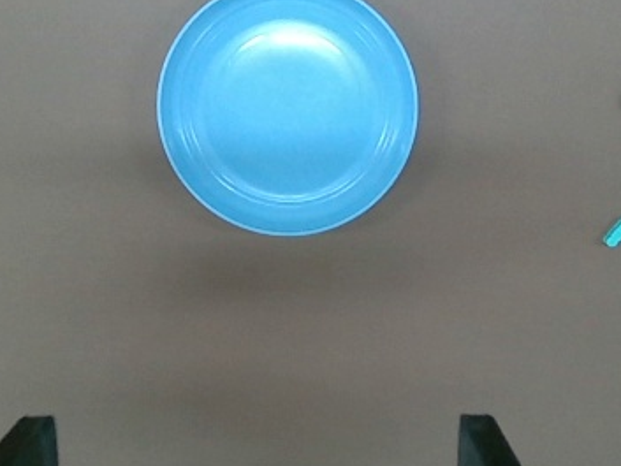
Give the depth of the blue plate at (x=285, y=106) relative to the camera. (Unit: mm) Roughly 531 millimeters.
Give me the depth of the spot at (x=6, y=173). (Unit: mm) Roughly 550 millimeters.
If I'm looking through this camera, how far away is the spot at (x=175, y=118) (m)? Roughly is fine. Roughly 0.52 meters.
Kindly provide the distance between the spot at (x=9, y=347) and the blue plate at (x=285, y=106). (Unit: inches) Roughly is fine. Roughly 13 inches.
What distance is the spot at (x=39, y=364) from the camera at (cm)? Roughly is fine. Roughly 60 centimeters.
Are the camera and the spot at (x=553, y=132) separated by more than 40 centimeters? Yes.
